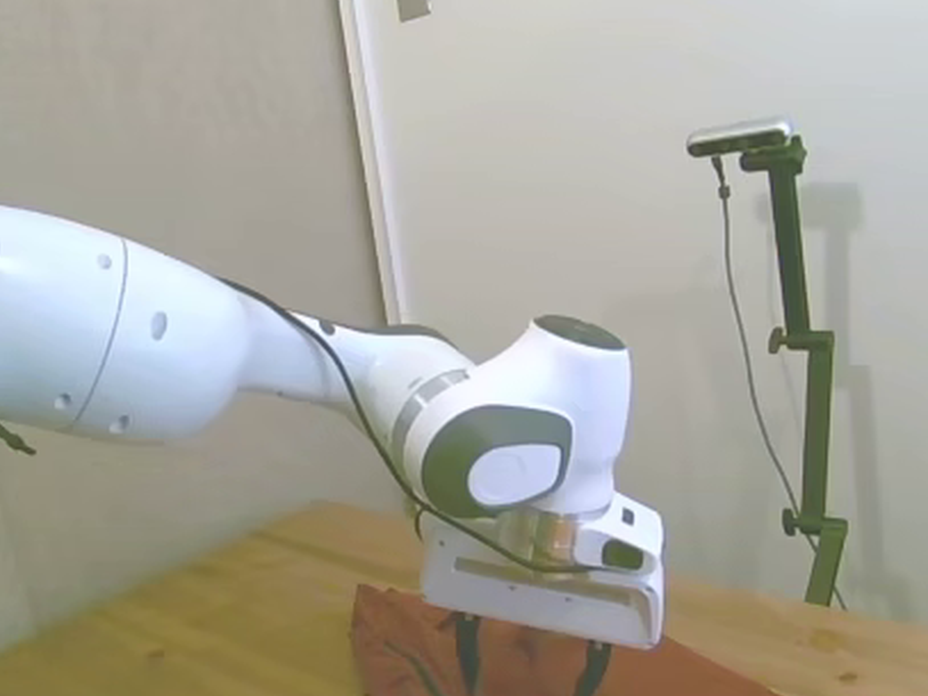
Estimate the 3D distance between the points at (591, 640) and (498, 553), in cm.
10.6
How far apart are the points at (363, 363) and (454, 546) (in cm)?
16.6
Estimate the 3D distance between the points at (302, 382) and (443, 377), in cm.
10.2
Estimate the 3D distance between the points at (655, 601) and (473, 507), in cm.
18.4
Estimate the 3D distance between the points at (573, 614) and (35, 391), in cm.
44.1
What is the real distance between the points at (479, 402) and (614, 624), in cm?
23.7
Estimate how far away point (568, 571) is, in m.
0.69
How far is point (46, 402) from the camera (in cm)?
44.7
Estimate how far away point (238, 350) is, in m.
0.50
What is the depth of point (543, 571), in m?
0.69
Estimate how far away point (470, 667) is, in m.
0.77
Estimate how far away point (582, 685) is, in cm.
74.8
